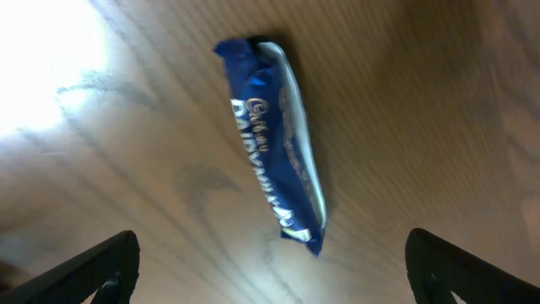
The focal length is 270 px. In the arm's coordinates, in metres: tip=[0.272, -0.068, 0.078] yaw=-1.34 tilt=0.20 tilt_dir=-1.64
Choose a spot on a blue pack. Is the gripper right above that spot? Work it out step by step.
Blue pack: at (268, 111)
Spot straight below the gripper: (240, 139)
Offset right in the image ≈ 0.012 m
Offset up in the image ≈ 0.027 m
Image right, in the arm's axes = (cos(yaw), sin(yaw)) = (cos(-1.34), sin(-1.34)) = (0.229, -0.973)
Image up, in the arm's axes = (-sin(yaw), cos(yaw)) = (0.973, 0.229)
Move = offset right × image right + offset up × image up = 0.012 × (0.229, -0.973) + 0.027 × (0.973, 0.229) = (0.029, -0.005) m
New position = tip + move = (0.272, -0.068) + (0.029, -0.005) = (0.301, -0.073) m
Distance to move = √(0.029² + (-0.005)²) = 0.029 m
Lined up (within 0.02 m)? 0.029 ≥ 0.02, so no
